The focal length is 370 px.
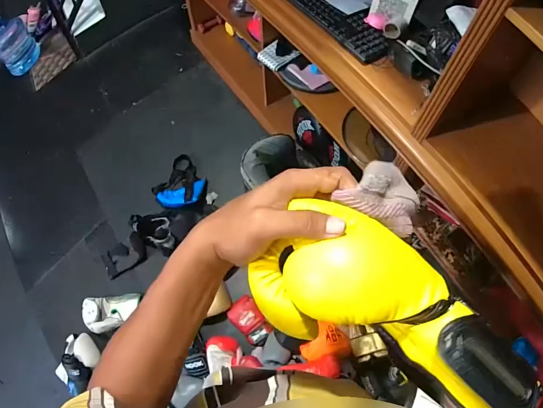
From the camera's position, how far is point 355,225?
28.3 cm

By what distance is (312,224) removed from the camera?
259 millimetres

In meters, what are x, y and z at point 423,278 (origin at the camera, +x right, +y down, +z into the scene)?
(0.116, 0.057, 0.260)

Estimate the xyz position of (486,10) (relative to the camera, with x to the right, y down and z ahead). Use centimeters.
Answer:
(27.9, -28.7, 39.9)

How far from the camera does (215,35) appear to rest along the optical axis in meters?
1.836

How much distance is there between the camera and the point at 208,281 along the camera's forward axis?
312mm

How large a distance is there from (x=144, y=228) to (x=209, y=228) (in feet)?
4.332

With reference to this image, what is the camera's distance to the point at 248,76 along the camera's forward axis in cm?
169.4

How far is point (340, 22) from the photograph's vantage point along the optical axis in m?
0.845

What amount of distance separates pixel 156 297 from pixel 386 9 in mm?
854

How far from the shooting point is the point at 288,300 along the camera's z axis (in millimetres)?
278

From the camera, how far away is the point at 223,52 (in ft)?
5.879

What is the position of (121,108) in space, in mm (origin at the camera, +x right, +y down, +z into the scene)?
(-861, -535, 1886)

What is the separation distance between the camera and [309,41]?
89.8 centimetres

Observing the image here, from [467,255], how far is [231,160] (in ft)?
3.573
